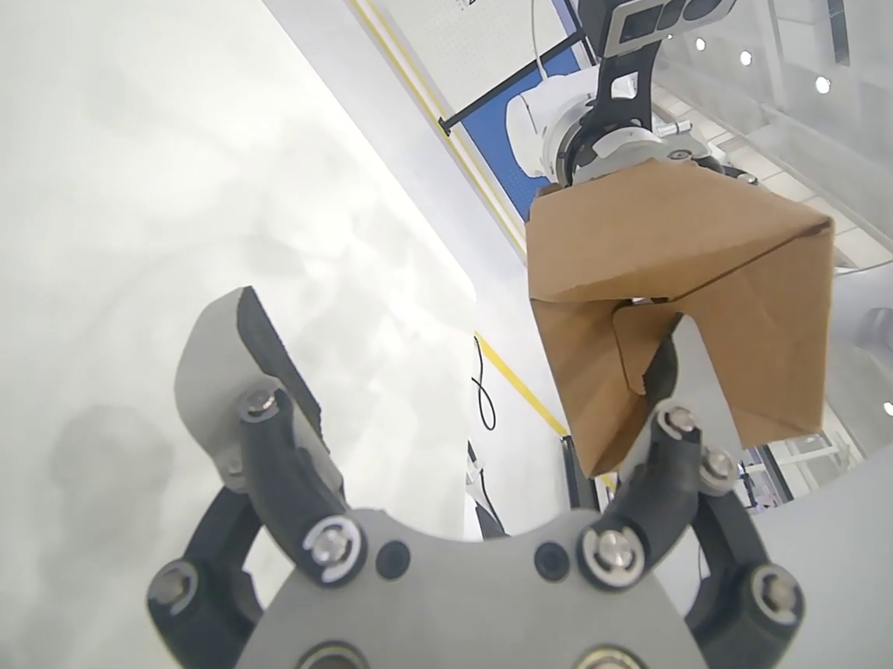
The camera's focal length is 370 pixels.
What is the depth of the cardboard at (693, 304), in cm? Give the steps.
Physical span ≈ 7.9 cm
Edge pixels: (540, 333), (831, 279)
Apparent span = √((831 − 540)² + (333 − 279)²) = 296 px
Distance from the camera = focal length × physical span ÷ apparent span = 370 × 7.9 ÷ 296 = 9.9 cm
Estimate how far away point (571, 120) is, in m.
0.26
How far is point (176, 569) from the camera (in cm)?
6.2
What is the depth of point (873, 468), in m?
0.31
